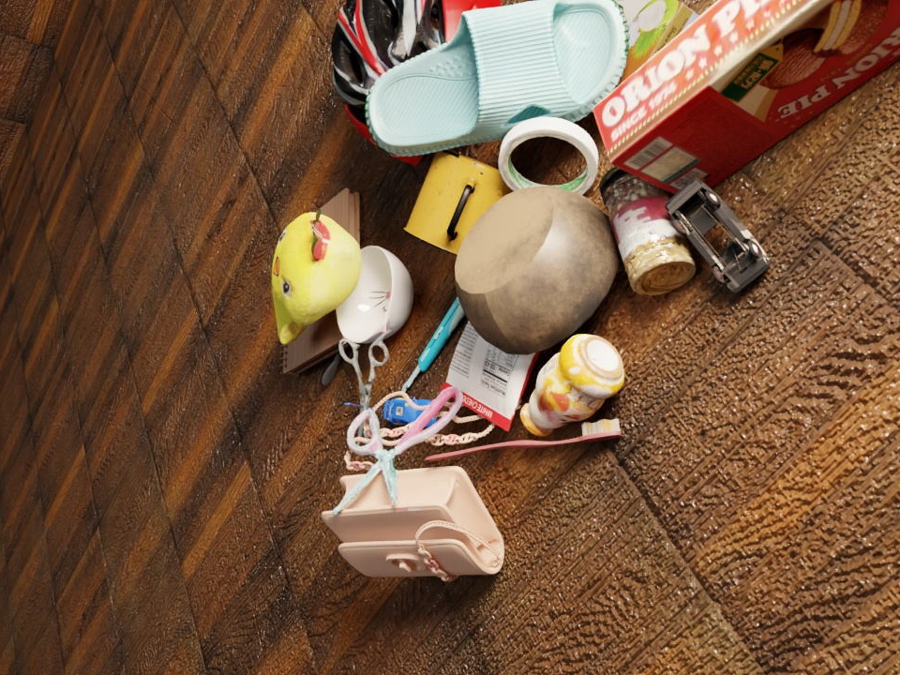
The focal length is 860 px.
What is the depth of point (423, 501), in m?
0.81
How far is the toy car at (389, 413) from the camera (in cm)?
95.3
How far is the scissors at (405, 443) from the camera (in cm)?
85.6
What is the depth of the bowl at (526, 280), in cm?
78.6
